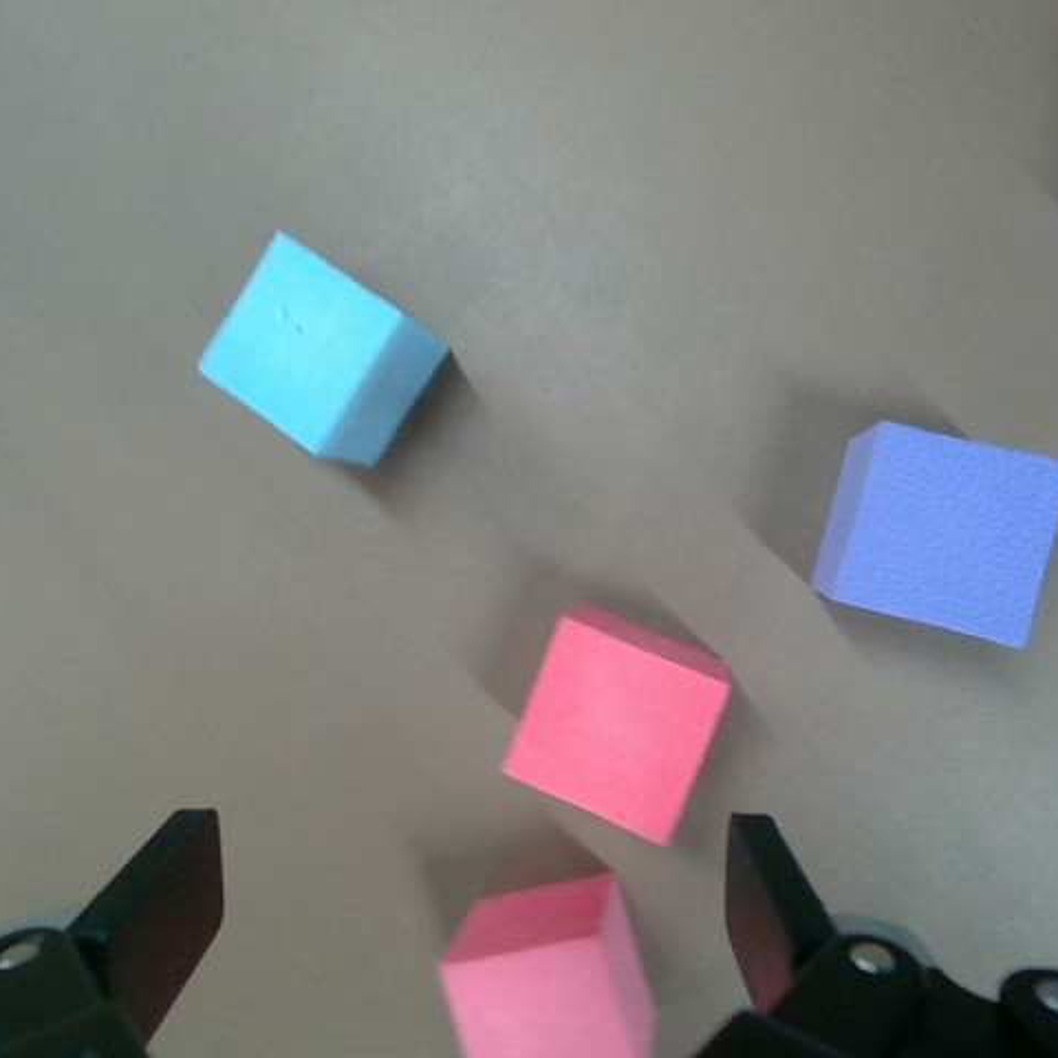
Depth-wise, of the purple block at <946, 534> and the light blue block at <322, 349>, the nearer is the purple block.
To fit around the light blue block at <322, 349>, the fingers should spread 8 centimetres.
